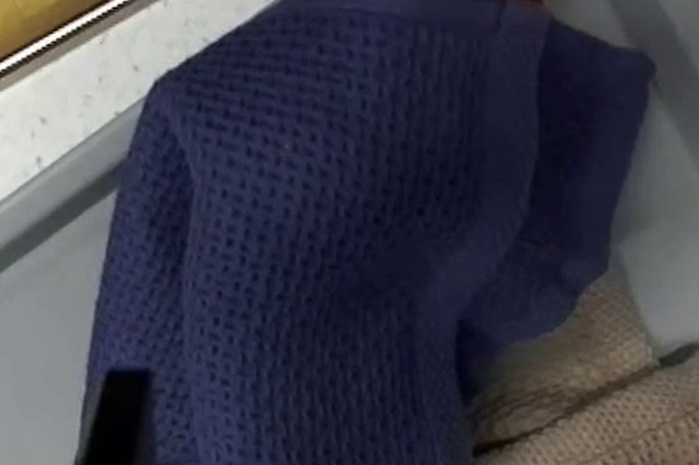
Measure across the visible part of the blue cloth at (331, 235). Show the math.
Real size ~ 13.3 cm
Edges: (138, 124), (513, 341)
Size in pixels = sqrt((513 - 138)**2 + (341 - 124)**2) = 433 px
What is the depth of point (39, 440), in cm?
36.4
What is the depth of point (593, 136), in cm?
33.3
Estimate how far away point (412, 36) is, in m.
0.277
